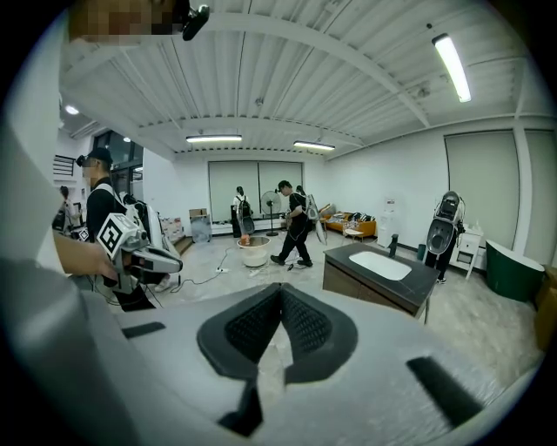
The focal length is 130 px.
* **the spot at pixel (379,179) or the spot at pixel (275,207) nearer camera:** The spot at pixel (379,179)
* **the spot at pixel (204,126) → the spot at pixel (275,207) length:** 3.01 metres
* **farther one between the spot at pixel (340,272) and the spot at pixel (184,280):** The spot at pixel (184,280)
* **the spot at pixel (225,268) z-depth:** 2.28 metres
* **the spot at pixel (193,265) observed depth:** 2.34 metres
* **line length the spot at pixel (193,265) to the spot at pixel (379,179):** 4.91 metres
